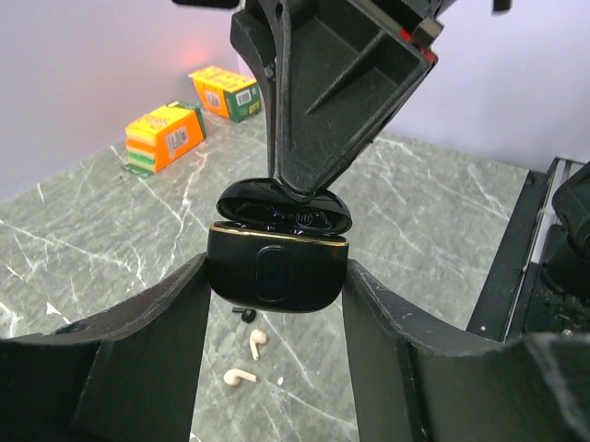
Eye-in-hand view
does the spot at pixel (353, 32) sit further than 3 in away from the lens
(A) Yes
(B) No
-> (A)
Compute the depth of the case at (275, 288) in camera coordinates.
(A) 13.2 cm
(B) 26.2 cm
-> (A)
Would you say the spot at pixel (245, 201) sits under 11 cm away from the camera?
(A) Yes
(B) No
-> (B)
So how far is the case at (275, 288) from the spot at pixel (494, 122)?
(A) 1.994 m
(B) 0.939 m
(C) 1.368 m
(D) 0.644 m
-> (D)
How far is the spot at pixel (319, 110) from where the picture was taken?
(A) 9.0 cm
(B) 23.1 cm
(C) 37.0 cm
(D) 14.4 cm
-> (D)
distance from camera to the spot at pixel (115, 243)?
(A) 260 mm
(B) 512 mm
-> (B)
